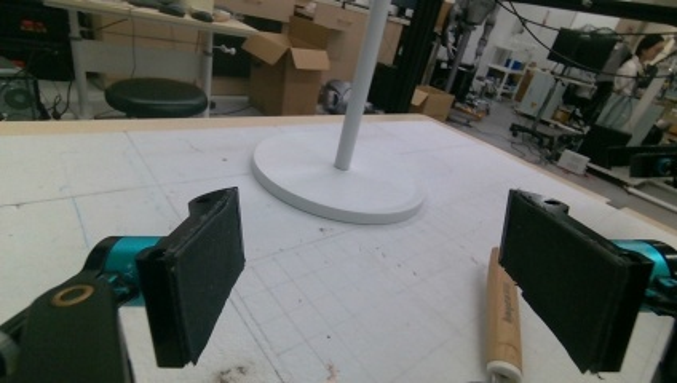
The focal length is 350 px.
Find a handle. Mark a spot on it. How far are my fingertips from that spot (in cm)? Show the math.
Where the fingertips would meet: pixel (368, 214), depth ≈ 11.4 cm
Handle: pixel (505, 315), depth ≈ 23.7 cm
Ahead = object depth - fingertip depth = 23.7 - 11.4 = 12.3 cm
Right of the fingertips ≈ 10.5 cm
Down from the fingertips ≈ 7.8 cm
Straight-line distance = sqrt(ahead^2 + right^2 + down^2) = sqrt(12.3^2 + 10.5^2 + 7.8^2) = 18.0 cm
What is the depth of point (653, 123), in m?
3.07
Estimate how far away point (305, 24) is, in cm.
253.0
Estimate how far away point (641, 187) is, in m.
2.98
